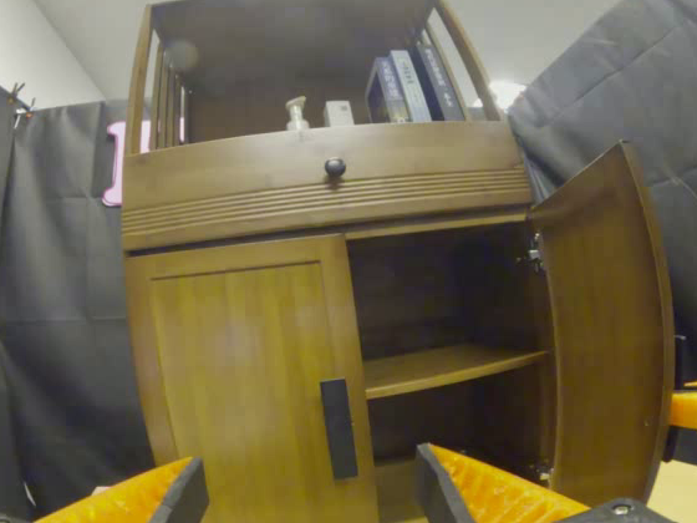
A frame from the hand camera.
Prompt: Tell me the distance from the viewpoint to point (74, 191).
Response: 0.389m

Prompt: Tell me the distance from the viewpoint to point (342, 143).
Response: 0.204m

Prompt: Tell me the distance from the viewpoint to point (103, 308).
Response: 0.365m

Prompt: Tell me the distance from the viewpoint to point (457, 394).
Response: 0.331m

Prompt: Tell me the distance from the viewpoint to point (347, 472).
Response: 0.174m

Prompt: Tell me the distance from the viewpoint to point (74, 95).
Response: 0.771m

